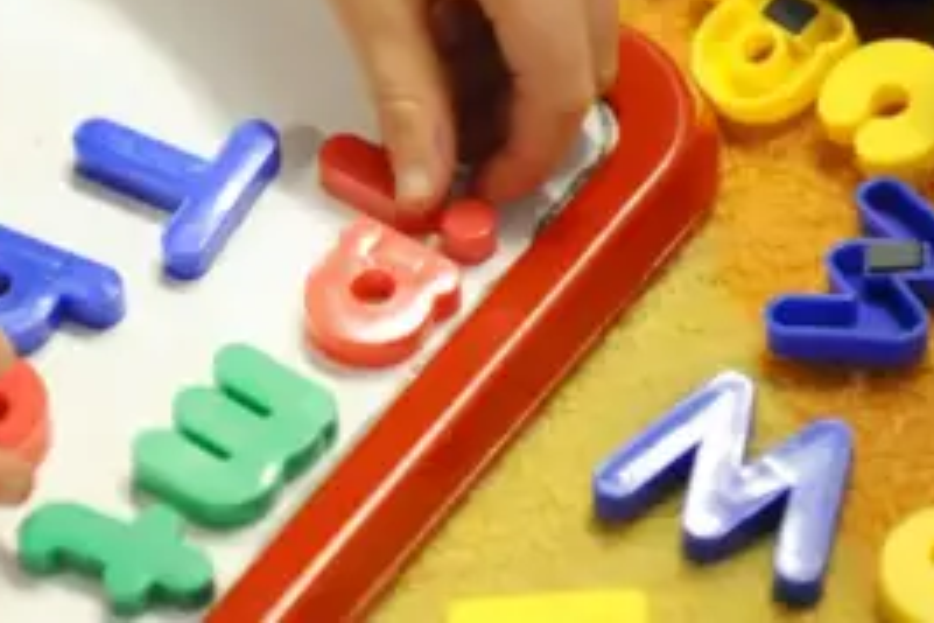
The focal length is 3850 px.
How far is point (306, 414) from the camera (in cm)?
63.9
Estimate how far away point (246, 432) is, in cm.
63.9
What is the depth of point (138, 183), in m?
0.678
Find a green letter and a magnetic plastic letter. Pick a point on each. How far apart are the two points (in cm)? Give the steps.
Green letter: pixel (236, 439), depth ≈ 63.7 cm
Magnetic plastic letter: pixel (736, 484), depth ≈ 62.7 cm
Offset across the image ≈ 8.2 cm
Depth offset = 63.7 - 62.7 = 1.0 cm
Distance = sqrt(offset across the image^2 + depth offset^2) = sqrt(8.2^2 + 1.0^2) = 8.3 cm
